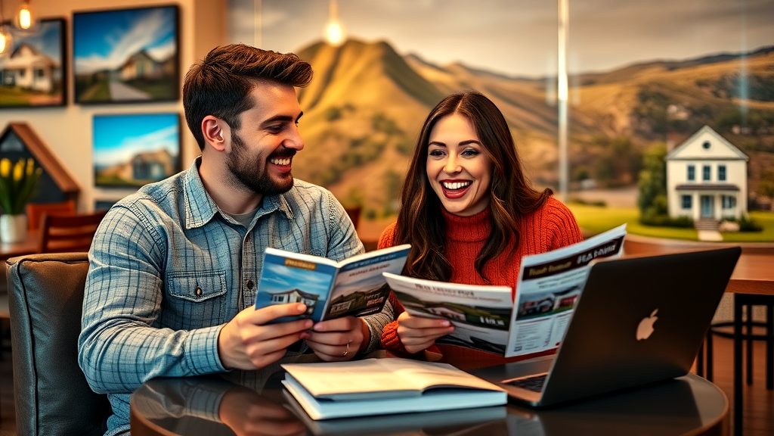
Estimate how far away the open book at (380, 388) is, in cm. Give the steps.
Edge pixels: (295, 400), (499, 387)
Real size ~ 32.6 cm
Size in pixels = sqrt((499 - 295)**2 + (400 - 387)**2) = 204 px
Focal length ~ 760 px
Distance from the camera = focal length * real size / size in pixels = 760 * 32.6 / 204 = 121.5 cm
